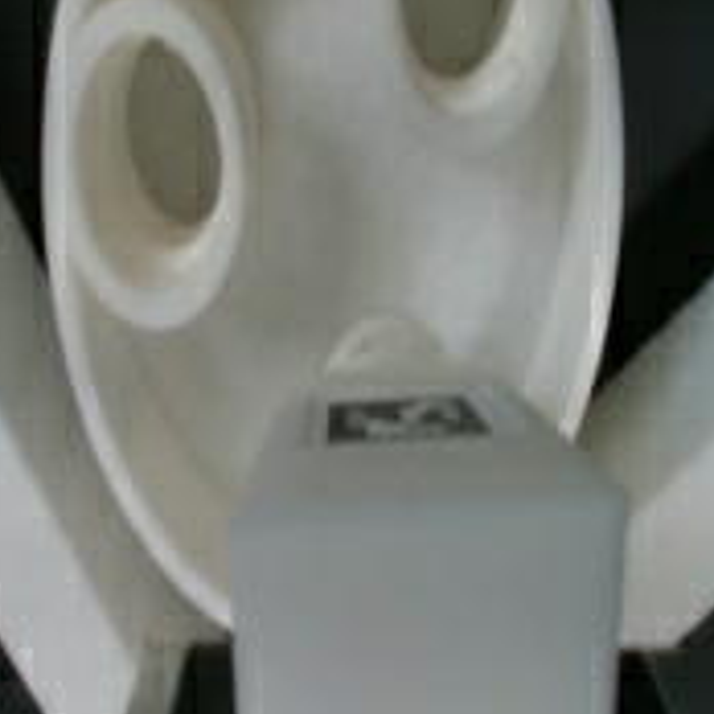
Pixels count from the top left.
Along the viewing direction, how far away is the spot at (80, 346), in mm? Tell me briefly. The spot at (80, 346) has a depth from the camera of 124 mm.
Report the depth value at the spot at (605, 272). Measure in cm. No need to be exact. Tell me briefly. In this image, the depth of the spot at (605, 272) is roughly 12 cm.
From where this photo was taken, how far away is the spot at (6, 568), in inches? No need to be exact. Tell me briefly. The camera is separated from the spot at (6, 568) by 5 in.
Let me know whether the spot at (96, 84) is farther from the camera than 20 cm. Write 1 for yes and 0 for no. 0
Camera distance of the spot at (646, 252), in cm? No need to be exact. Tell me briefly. Along the camera's viewing axis, the spot at (646, 252) is 15 cm out.
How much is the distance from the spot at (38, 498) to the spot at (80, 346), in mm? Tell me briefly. The real-world distance between the spot at (38, 498) and the spot at (80, 346) is approximately 20 mm.
